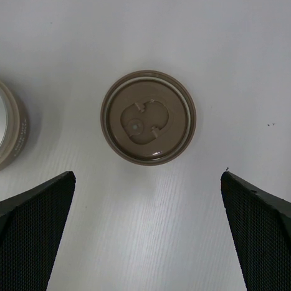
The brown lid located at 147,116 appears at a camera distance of thirty centimetres.
